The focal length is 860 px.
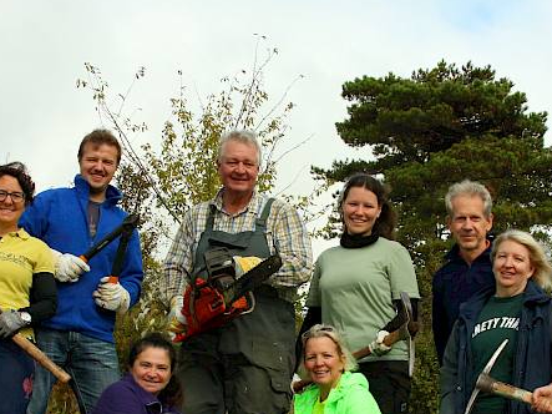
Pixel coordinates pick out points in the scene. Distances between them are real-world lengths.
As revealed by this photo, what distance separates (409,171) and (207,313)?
17206 millimetres

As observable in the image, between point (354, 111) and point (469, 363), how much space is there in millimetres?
19230

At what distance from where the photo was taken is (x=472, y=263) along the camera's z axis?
4440 millimetres

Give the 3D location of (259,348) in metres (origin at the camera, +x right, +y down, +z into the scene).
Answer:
(-0.08, 0.69, 4.18)

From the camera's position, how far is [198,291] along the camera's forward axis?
4.17m

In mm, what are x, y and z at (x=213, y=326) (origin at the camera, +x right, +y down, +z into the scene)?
(-302, 579, 4209)

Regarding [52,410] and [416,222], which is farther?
[416,222]

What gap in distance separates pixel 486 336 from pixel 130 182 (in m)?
7.45

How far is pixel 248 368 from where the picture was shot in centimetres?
416

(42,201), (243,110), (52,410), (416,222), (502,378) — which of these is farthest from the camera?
(416,222)

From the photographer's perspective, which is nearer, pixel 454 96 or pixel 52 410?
pixel 52 410

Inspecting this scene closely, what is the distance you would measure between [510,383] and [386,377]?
71 centimetres

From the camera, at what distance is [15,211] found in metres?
4.40

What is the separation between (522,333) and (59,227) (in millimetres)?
2418

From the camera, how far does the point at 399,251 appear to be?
4.59m

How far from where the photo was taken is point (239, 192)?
4.40 meters

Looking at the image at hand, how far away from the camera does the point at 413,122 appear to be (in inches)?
852

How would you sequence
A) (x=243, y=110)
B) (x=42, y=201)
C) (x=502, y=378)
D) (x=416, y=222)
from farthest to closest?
(x=416, y=222) > (x=243, y=110) > (x=42, y=201) > (x=502, y=378)

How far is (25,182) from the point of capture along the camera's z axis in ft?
14.6

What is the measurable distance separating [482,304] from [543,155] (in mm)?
17578

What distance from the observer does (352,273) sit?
4.51 metres

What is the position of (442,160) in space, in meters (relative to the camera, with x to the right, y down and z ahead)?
(3.96, -1.11, 20.37)

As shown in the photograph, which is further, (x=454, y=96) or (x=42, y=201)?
(x=454, y=96)
